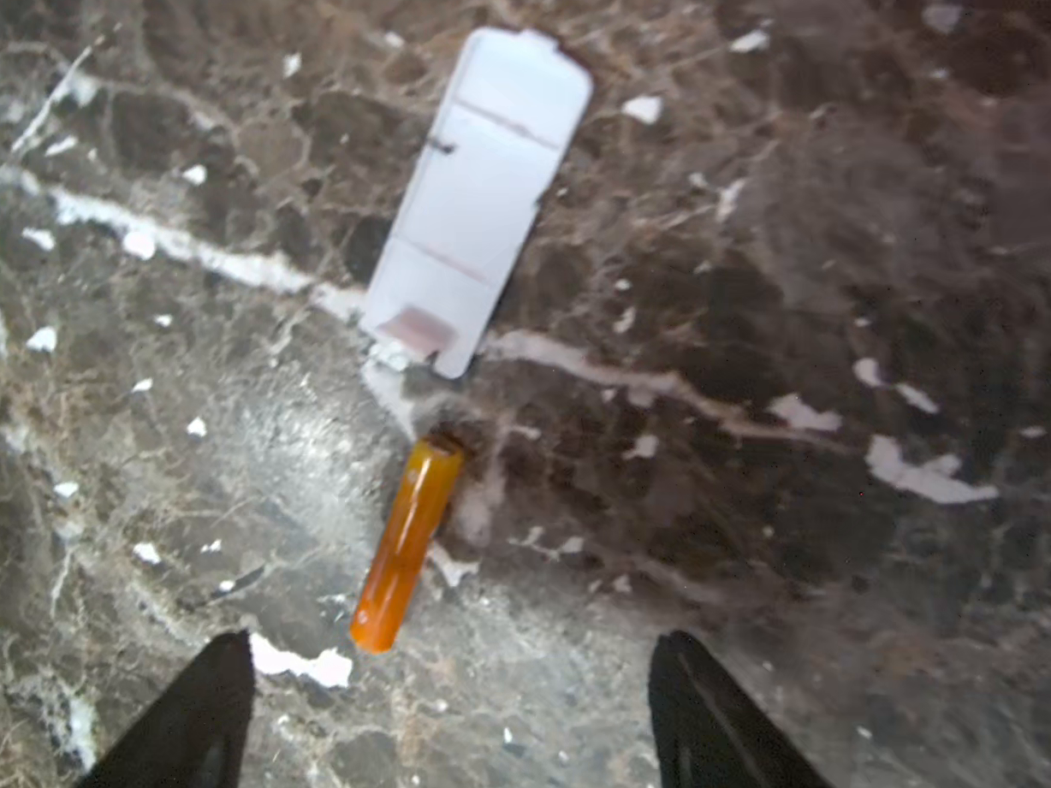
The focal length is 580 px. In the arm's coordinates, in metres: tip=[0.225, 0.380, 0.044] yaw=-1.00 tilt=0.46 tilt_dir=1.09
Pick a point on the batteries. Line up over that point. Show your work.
Batteries: at (408, 545)
Where the gripper would land: (474, 579)
Gap right in the image ~ -0.012 m
Gap up in the image ~ 0.009 m
Image right, in the arm's axes = (cos(yaw), sin(yaw)) = (cos(-1.00), sin(-1.00)) = (0.540, -0.841)
Image up, in the arm's axes = (-sin(yaw), cos(yaw)) = (0.841, 0.540)
Move = gap right * image right + gap up * image up = -0.012 * (0.540, -0.841) + 0.009 * (0.841, 0.540) = (0.001, 0.015) m
Goal = tip + move = (0.225, 0.380) + (0.001, 0.015) = (0.226, 0.395) m
Distance to move = sqrt(0.001**2 + 0.015**2) = 0.015 m
Lined up before the move (within 0.02 m)? 0.015 < 0.02, so yes
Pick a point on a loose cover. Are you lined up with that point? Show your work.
Loose cover: at (477, 204)
Where the gripper would land: (474, 579)
Gap right in the image ~ 0.002 m
Gap up in the image ~ 0.073 m
Image right, in the arm's axes = (cos(yaw), sin(yaw)) = (cos(-1.00), sin(-1.00)) = (0.540, -0.841)
Image up, in the arm's axes = (-sin(yaw), cos(yaw)) = (0.841, 0.540)
Move = gap right * image right + gap up * image up = 0.002 * (0.540, -0.841) + 0.073 * (0.841, 0.540) = (0.062, 0.038) m
Goal = tip + move = (0.225, 0.380) + (0.062, 0.038) = (0.287, 0.418) m
Distance to move = sqrt(0.062**2 + 0.038**2) = 0.073 m
Lined up (within 0.02 m)? 0.073 >= 0.02, so no
